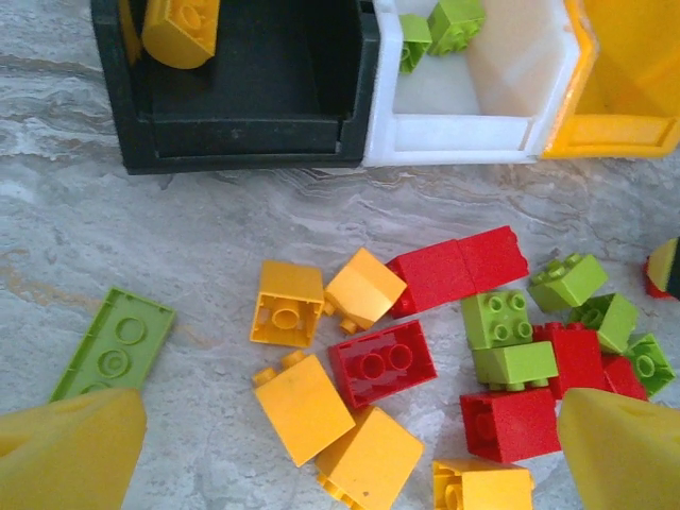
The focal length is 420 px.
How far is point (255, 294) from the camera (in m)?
0.225
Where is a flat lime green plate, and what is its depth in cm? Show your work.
Location: (112, 345)
Edges: (81, 339), (147, 374)
Size in the image = √((147 - 81)² + (374 - 339)²) = 75 px
Real size ≈ 3.3 cm
Depth = focal length × real size / size in the image = 420 × 3.3 / 75 = 18.5 cm
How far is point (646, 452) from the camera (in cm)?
6.7
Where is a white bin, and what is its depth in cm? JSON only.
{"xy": [457, 136], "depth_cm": 24.2}
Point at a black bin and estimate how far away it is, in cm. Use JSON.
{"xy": [244, 138], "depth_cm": 20.6}
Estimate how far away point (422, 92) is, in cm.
29.0
